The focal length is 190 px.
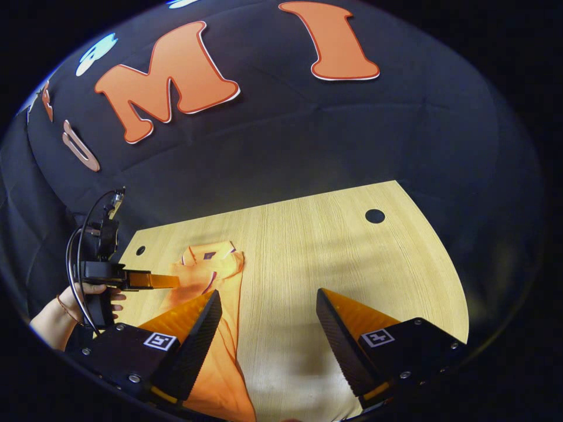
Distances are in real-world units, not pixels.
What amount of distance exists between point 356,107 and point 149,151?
1.789 ft

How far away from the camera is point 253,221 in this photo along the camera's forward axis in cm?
54.8

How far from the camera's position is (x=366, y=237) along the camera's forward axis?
1.270 feet

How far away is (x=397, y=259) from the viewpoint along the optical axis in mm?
317

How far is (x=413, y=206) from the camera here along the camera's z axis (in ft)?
1.349

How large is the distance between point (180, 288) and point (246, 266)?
19.5 centimetres

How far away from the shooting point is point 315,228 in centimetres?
46.1

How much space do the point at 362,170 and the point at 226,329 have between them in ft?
1.811

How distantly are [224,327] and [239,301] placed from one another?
7.2 centimetres

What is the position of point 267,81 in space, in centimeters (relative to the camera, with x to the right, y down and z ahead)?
(-2.0, -30.2, 29.8)

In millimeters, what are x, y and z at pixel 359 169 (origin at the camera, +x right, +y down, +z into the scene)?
(221, -132, 490)

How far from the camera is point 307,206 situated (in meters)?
0.543

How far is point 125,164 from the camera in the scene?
0.424 meters

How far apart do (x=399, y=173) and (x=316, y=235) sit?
0.349 meters

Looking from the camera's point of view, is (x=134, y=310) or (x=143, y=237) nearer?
(x=134, y=310)

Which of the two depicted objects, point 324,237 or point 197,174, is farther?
point 197,174

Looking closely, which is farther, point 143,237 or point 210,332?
point 143,237

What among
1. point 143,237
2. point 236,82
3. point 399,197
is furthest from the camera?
point 143,237

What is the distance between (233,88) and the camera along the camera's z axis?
303 millimetres

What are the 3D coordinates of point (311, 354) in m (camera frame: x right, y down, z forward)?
(0.057, 0.260, 0.215)

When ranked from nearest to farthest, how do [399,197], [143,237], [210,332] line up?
[210,332]
[399,197]
[143,237]

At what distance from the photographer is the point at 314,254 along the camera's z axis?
39.4 cm

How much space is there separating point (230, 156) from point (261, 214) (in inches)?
8.62
